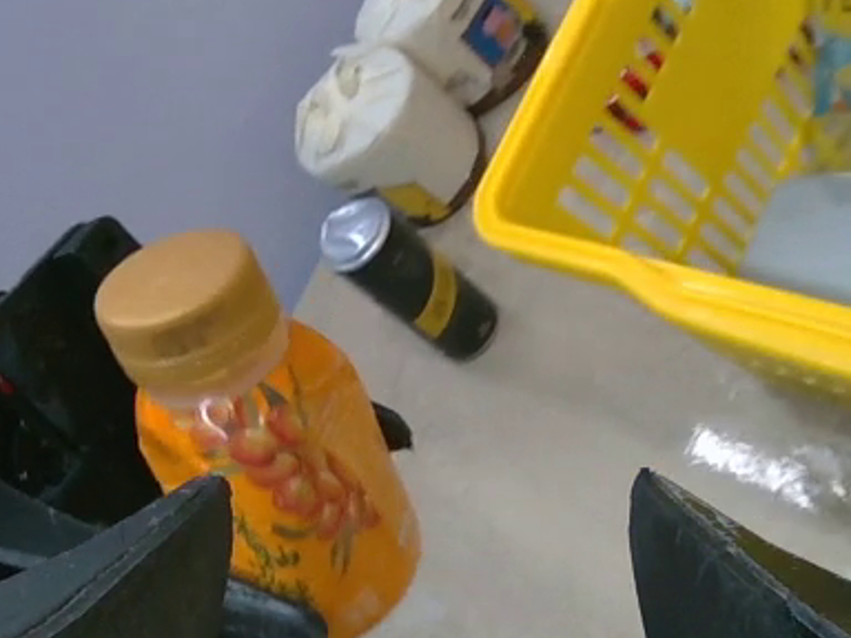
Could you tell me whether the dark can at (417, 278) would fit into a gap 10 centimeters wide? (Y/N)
Y
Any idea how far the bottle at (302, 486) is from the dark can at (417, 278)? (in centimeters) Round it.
approx 38 centimeters
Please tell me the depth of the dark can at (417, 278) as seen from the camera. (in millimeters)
I'd say 582 millimeters.
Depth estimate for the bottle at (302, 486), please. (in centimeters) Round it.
Estimated at 21 centimeters.
